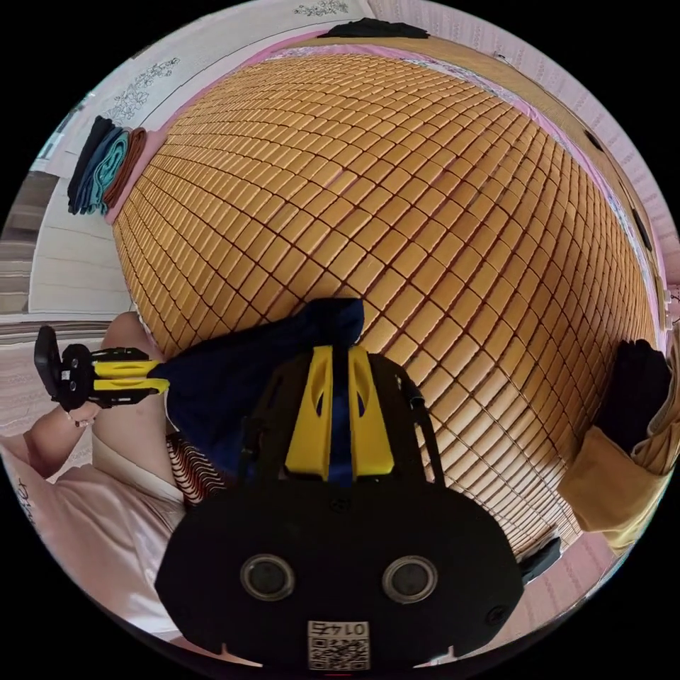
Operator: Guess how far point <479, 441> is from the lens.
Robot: 6.3 inches
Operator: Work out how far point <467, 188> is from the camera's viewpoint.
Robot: 5.8 inches
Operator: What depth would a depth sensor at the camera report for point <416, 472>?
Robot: 2.1 inches
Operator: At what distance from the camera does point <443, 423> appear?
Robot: 6.5 inches
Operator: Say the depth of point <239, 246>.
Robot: 7.4 inches
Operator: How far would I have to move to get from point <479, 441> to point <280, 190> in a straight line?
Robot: 13.5 inches
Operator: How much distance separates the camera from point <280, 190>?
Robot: 7.0 inches
